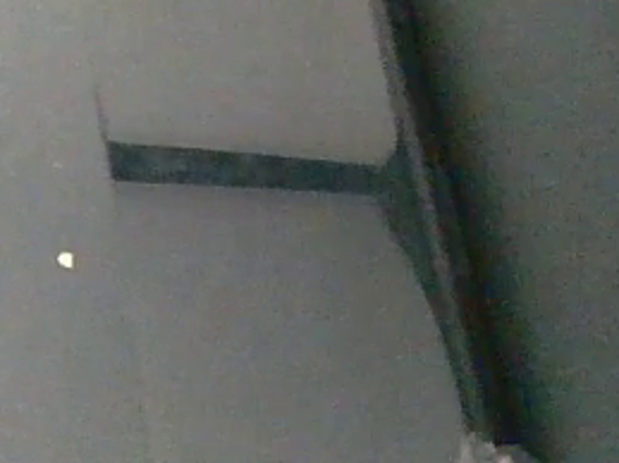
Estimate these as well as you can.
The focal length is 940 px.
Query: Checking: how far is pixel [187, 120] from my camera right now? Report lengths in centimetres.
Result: 18.1 centimetres
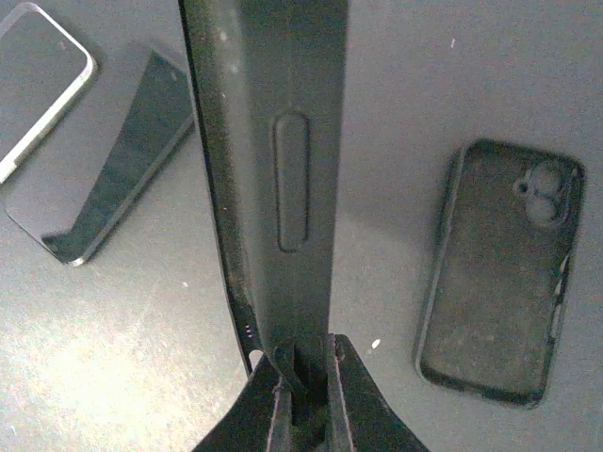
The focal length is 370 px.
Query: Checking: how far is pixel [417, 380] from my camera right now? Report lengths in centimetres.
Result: 21.8 centimetres
